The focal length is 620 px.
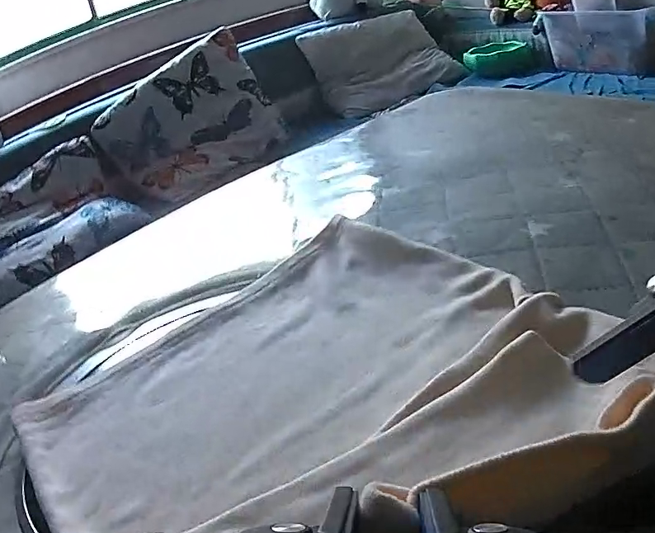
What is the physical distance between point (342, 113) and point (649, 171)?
1.962 meters

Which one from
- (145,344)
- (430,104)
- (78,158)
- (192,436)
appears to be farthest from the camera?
(78,158)

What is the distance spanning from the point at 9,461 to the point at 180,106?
1859 mm

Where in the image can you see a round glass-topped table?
(549, 203)

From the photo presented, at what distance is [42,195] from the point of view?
1811mm

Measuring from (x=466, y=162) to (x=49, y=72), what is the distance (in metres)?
2.438

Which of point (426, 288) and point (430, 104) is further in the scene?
point (430, 104)

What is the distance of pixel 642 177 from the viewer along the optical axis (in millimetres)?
456

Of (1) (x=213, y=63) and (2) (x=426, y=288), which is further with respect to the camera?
(1) (x=213, y=63)

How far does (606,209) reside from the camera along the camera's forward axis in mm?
419

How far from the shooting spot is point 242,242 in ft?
1.761

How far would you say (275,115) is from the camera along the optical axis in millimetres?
2233

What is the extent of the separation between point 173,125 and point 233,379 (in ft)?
6.018

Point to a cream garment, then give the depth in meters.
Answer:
(285,374), 0.339 meters

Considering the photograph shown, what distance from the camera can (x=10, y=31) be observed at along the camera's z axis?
2449mm

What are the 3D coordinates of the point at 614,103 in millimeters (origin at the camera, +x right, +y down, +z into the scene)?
(332, -203, 657)

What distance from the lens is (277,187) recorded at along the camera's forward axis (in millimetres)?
647

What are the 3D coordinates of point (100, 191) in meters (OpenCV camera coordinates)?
(-0.744, -0.262, 1.919)

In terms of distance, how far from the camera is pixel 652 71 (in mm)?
1947
